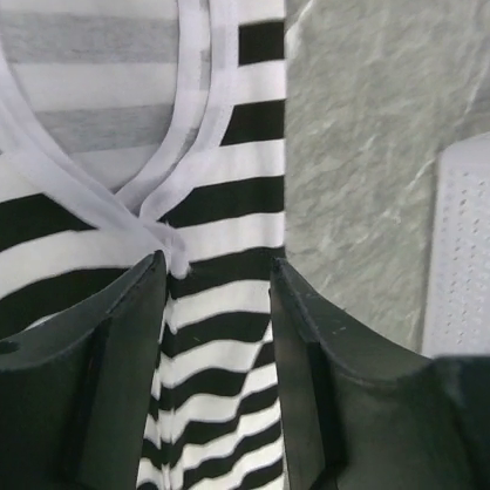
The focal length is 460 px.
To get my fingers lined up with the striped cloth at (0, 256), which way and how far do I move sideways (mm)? 95 mm to the left, more or less.
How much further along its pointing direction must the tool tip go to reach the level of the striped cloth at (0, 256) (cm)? 2.7 cm or so.
